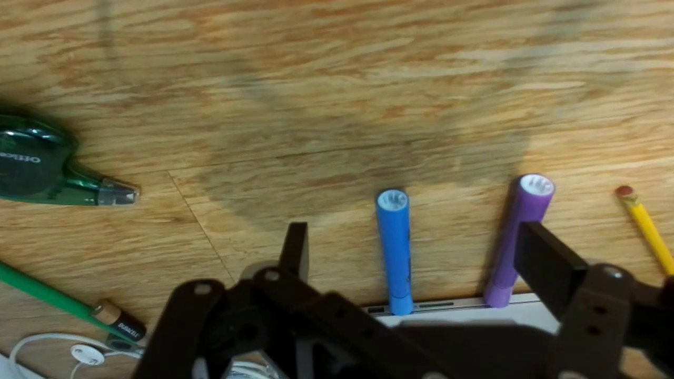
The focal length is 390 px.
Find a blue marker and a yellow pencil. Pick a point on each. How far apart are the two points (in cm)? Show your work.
Blue marker: pixel (393, 248), depth ≈ 22.8 cm
Yellow pencil: pixel (651, 231), depth ≈ 23.7 cm
Offset across the image ≈ 15.9 cm
Depth offset = 23.7 − 22.8 = 0.9 cm
Straight-line distance = √(offset across the image² + depth offset²) = √(15.9² + 0.9²) = 15.9 cm
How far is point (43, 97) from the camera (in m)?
0.18
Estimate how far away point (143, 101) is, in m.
0.18
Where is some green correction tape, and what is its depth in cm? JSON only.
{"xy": [31, 162], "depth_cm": 18.4}
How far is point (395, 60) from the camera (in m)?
0.17
